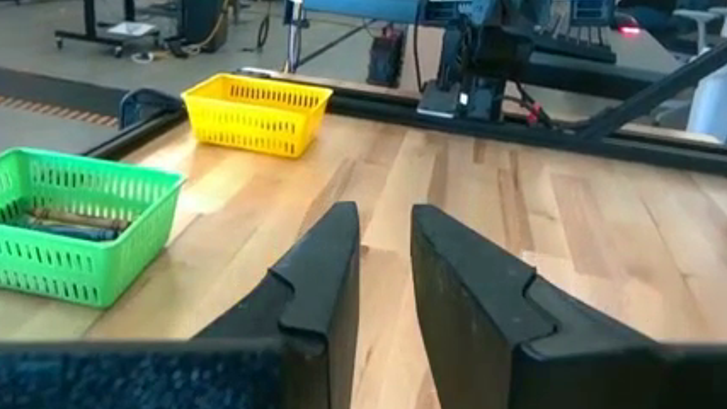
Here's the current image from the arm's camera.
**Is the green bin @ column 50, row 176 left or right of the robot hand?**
Left

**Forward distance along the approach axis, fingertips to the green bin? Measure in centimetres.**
30.1 cm

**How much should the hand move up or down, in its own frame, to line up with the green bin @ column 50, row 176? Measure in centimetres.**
12.7 cm down

